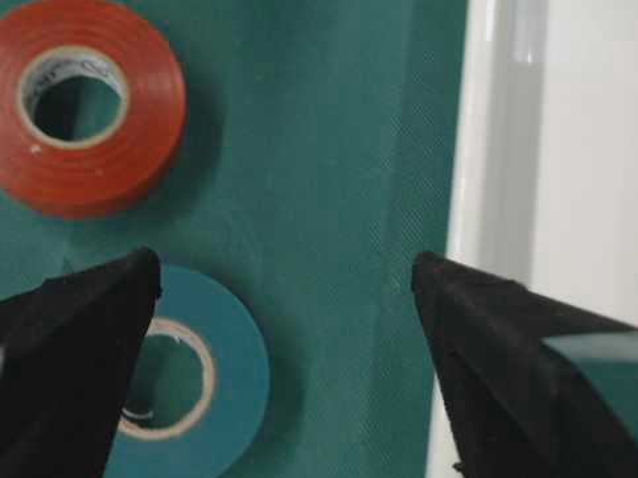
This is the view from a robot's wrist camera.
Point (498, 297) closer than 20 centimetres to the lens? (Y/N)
Y
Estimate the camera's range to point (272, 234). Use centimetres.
Maybe 30.2 centimetres.
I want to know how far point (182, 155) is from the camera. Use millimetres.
305 millimetres, roughly.
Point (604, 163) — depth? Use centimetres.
Its depth is about 32.4 centimetres.
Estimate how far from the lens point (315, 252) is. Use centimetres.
Depth: 30.2 centimetres.
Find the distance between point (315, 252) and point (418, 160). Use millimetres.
Just about 52 millimetres.
